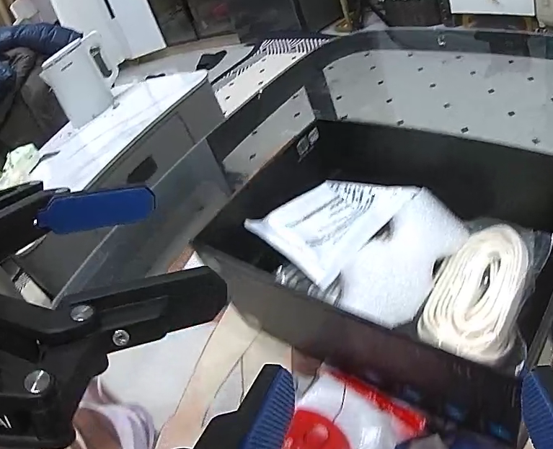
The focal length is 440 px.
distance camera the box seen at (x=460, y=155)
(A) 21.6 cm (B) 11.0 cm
(A)
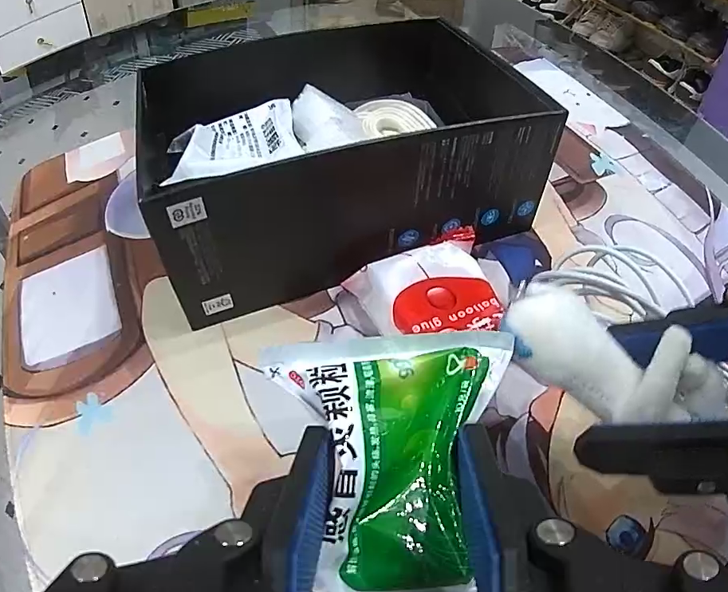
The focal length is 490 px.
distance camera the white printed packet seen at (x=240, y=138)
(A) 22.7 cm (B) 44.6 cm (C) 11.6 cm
(A)
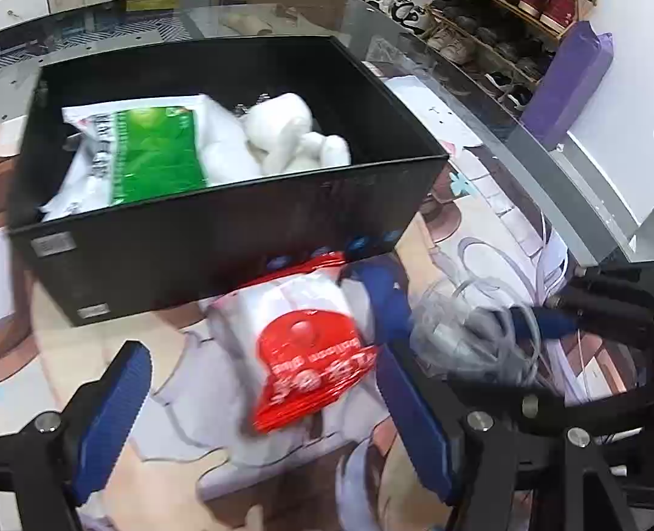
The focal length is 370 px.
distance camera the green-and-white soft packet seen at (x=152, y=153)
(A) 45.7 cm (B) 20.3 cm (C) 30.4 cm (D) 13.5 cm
(D)
